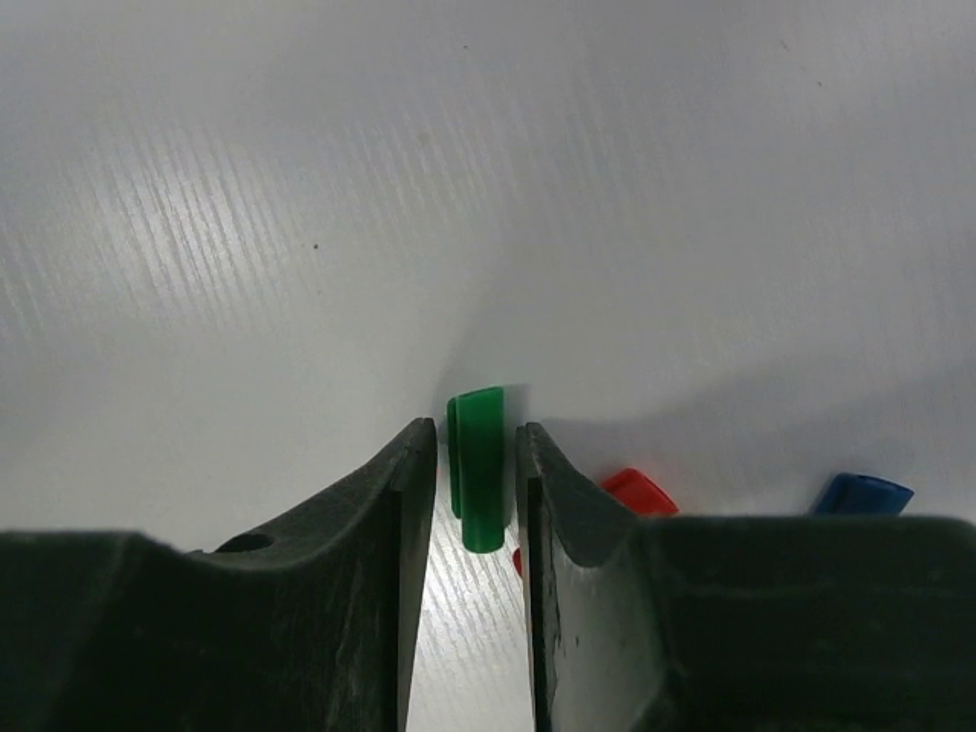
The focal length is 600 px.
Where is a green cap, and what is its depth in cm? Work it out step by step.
Position in the image: (478, 456)
Edge pixels: (477, 391), (477, 552)
Size in pixels = 552 - 391 = 161 px
True size ~ 4.2 cm
Distance = focal length * true size / size in pixels = 600 * 4.2 / 161 = 15.7 cm
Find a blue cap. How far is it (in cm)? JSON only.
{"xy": [862, 494], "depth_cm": 13.9}
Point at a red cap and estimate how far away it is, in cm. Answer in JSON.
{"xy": [638, 491], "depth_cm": 14.6}
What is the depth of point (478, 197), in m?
0.142
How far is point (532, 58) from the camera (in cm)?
13.5
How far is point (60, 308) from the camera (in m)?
0.161
